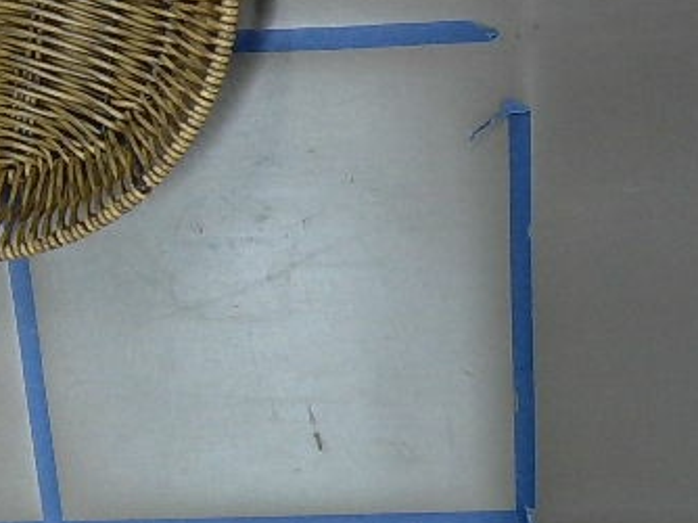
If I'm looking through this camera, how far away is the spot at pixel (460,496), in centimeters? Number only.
48.4
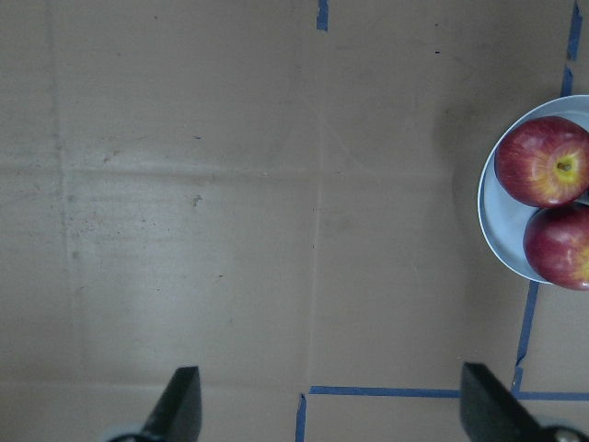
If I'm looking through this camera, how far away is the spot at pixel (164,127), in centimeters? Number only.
40.9
